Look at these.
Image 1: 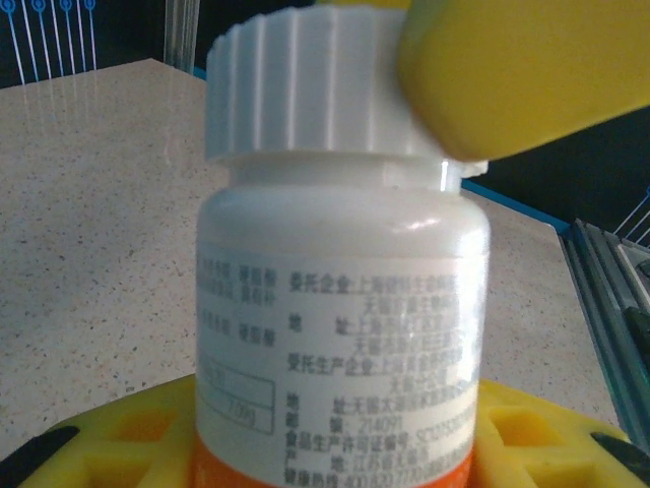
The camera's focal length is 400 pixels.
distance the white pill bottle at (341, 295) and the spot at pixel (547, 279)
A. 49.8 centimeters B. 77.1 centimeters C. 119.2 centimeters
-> A. 49.8 centimeters
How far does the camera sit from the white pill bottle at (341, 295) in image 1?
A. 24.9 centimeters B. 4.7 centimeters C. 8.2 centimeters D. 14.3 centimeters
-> B. 4.7 centimeters
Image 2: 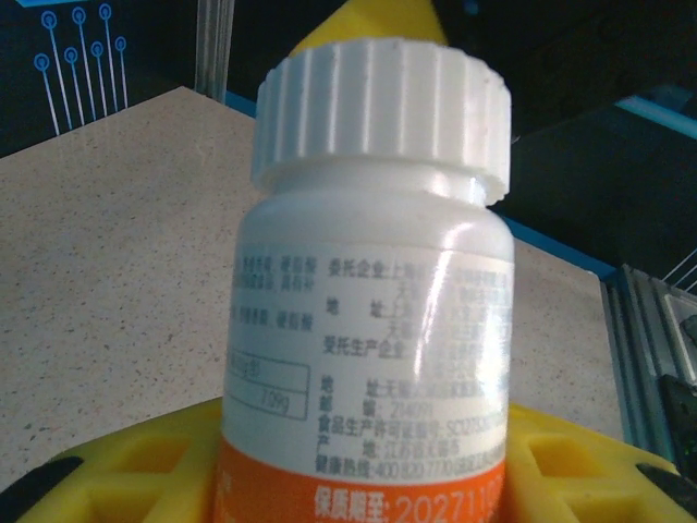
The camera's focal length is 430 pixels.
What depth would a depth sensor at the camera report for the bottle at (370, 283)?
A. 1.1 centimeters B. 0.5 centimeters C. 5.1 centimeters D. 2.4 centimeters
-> C. 5.1 centimeters
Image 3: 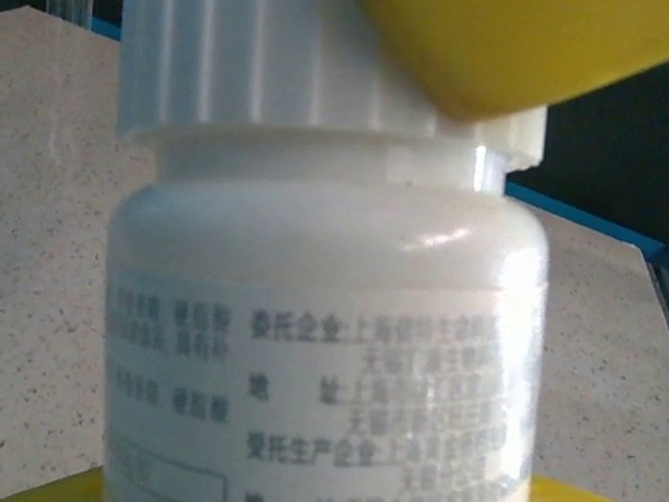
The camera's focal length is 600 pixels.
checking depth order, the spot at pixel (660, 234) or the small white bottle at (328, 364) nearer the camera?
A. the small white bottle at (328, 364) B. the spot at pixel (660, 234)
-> A. the small white bottle at (328, 364)
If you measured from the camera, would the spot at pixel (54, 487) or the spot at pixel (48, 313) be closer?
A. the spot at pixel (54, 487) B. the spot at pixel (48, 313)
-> A. the spot at pixel (54, 487)
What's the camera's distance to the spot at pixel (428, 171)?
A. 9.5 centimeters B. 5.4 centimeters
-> B. 5.4 centimeters
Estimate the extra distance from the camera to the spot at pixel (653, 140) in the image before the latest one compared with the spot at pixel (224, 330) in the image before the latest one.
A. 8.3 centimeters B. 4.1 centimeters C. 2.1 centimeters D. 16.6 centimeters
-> D. 16.6 centimeters
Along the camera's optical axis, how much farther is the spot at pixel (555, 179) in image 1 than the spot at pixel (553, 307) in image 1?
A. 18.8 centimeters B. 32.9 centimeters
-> A. 18.8 centimeters
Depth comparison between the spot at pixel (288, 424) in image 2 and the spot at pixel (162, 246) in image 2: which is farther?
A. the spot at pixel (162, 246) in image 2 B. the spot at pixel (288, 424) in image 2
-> A. the spot at pixel (162, 246) in image 2
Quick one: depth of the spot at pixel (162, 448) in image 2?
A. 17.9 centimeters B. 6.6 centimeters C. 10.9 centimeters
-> B. 6.6 centimeters
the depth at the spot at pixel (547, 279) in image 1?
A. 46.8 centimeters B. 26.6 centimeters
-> A. 46.8 centimeters
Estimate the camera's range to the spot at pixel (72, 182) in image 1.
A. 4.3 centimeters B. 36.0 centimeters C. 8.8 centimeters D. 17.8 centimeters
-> B. 36.0 centimeters
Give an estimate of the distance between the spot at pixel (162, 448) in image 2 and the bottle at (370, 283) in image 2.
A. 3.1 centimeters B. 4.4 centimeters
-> B. 4.4 centimeters
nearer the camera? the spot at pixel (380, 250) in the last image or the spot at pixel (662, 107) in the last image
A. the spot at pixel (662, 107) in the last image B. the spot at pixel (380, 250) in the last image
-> B. the spot at pixel (380, 250) in the last image
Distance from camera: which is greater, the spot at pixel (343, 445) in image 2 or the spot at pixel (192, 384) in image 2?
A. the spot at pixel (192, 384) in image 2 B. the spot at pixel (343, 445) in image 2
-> A. the spot at pixel (192, 384) in image 2
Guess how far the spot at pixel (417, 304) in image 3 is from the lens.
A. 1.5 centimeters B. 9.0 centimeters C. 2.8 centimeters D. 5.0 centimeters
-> D. 5.0 centimeters
